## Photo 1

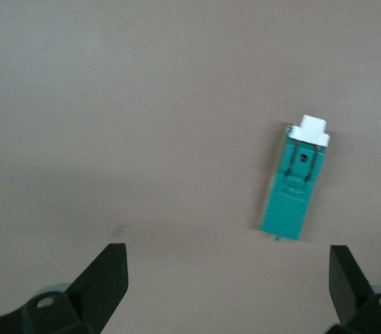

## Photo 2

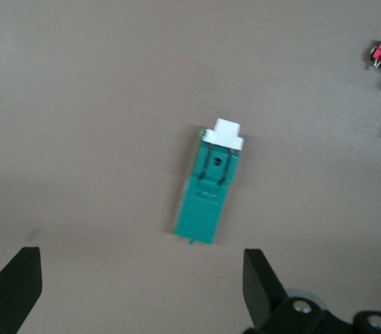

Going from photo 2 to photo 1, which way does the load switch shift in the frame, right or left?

right

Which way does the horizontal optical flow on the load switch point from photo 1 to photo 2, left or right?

left

